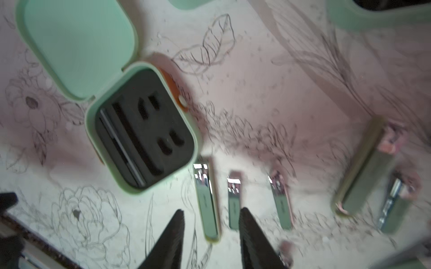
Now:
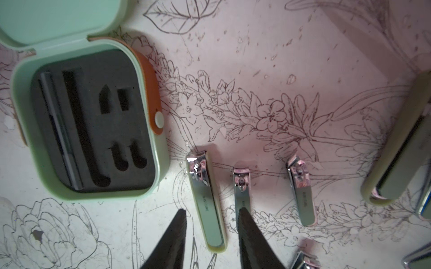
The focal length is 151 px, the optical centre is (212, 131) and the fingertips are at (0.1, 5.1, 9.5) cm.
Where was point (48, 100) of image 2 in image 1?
[109, 127]
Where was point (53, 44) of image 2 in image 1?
[103, 86]
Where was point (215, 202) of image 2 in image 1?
[213, 202]
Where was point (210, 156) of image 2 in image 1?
[211, 165]
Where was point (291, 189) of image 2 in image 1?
[274, 197]
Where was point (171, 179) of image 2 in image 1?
[181, 180]
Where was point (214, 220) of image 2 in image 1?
[211, 216]
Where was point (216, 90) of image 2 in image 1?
[219, 116]
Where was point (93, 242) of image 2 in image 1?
[117, 224]
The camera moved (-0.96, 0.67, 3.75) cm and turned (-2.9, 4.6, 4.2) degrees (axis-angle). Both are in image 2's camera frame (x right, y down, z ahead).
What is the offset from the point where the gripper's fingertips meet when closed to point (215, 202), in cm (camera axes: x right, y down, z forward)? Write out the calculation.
Match in image 1: (213, 202)
Lens distortion: small
Without the rotation = (213, 202) rotated by (2.9, -4.6, -4.2) degrees = (206, 193)
Disparity in x = 206 − 215 = -9 px, too small to triangulate
Depth ≈ 12.1 cm
Right of the camera ≈ 0.3 cm
Down from the camera ≈ 5.3 cm
Offset = (right, down, depth) − fingertips = (0.3, 5.3, 12.1) − (0.1, 5.1, 9.5) = (0.2, 0.2, 2.6) cm
Between the fingers? no
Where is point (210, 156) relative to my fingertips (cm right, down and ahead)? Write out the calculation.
Match in image 1: (211, 165)
Lens distortion: small
Without the rotation = (211, 165) rotated by (2.9, -4.6, -4.2) degrees = (201, 158)
Disparity in x = 201 − 210 = -9 px, too small to triangulate
Depth ≈ 12.2 cm
Right of the camera = (x − centre x) × depth / focal length = (210 − 212) × 12.2 / 151 = -0.2 cm
Down from the camera = (y − centre y) × depth / focal length = (156 − 131) × 12.2 / 151 = 2.0 cm
Offset = (right, down, depth) − fingertips = (-0.2, 2.0, 12.2) − (0.1, 5.1, 9.5) = (-0.3, -3.1, 2.7) cm
Between the fingers? no
